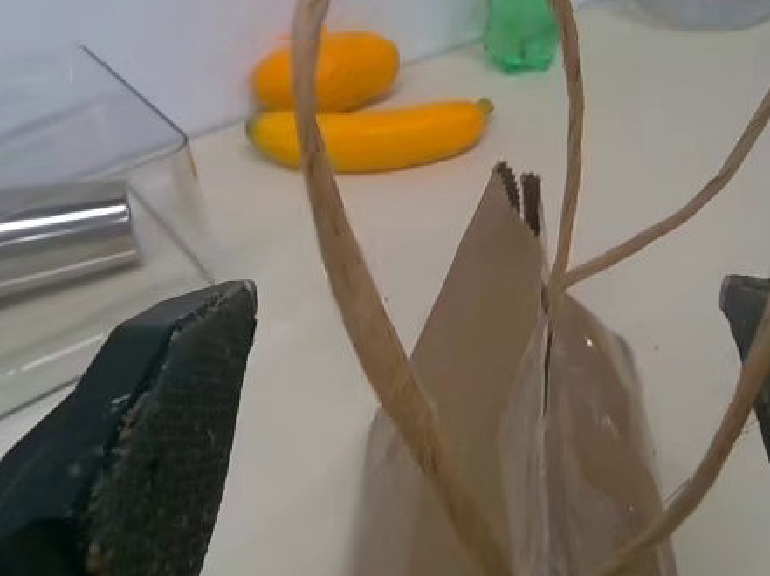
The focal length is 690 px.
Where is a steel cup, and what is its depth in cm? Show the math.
Position in the image: (28, 245)
Edges: (15, 188), (33, 289)
Size in pixels = sqrt((33 - 15)^2 + (289 - 188)^2) = 103 px
Real size ≈ 5.3 cm
Depth = focal length * real size / size in pixels = 690 * 5.3 / 103 = 35.5 cm
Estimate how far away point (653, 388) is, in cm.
29.5
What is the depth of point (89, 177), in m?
0.45
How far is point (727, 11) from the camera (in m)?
0.63
